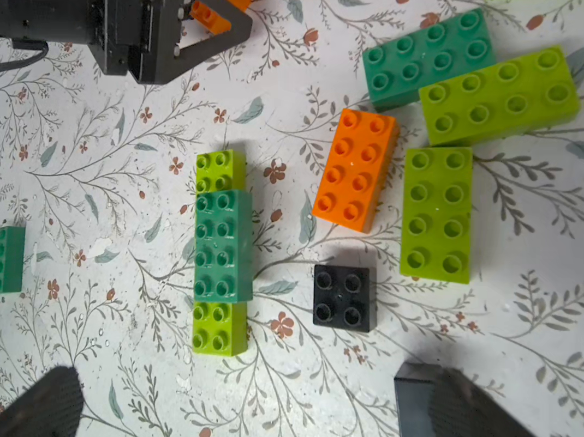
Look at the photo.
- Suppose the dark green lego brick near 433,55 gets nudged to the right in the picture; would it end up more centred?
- No.
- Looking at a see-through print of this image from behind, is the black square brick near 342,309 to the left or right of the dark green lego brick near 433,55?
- Right.
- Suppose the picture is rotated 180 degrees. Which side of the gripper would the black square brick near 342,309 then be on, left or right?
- Left.
